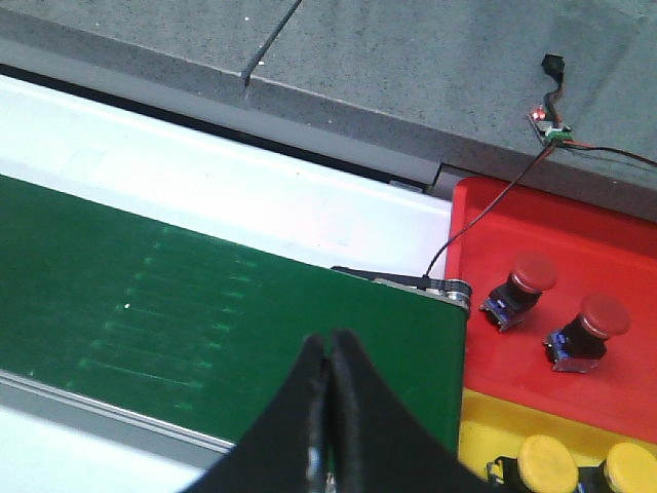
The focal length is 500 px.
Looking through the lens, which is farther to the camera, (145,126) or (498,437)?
(145,126)

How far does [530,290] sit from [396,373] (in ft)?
0.48

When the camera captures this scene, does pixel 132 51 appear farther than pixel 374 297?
Yes

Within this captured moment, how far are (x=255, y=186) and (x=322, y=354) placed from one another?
18.33 inches

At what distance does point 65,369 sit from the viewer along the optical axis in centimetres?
32.3

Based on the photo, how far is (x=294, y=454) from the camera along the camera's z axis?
6.9 centimetres

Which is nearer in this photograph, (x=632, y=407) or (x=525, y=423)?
(x=525, y=423)

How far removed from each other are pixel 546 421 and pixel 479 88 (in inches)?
13.73

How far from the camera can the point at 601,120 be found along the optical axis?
55.4cm

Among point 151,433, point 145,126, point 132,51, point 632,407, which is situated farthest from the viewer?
point 145,126

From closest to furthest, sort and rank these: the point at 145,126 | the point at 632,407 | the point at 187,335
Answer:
the point at 187,335 < the point at 632,407 < the point at 145,126

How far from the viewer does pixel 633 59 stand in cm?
66.7

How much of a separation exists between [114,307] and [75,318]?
25 mm

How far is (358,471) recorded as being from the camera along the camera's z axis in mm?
65

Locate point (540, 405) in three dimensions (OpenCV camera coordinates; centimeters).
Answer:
(16.6, 13.2, 39.4)

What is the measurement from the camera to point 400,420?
0.08 meters

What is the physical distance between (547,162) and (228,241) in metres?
0.32

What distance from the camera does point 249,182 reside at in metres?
0.56

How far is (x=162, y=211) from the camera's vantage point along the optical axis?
0.51 m

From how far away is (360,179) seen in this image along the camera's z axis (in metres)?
0.58

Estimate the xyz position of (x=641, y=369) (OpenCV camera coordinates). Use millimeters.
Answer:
(287, 122, 463)

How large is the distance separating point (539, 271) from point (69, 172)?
0.47 metres

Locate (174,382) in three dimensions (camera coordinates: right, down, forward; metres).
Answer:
(-0.097, 0.095, 0.327)
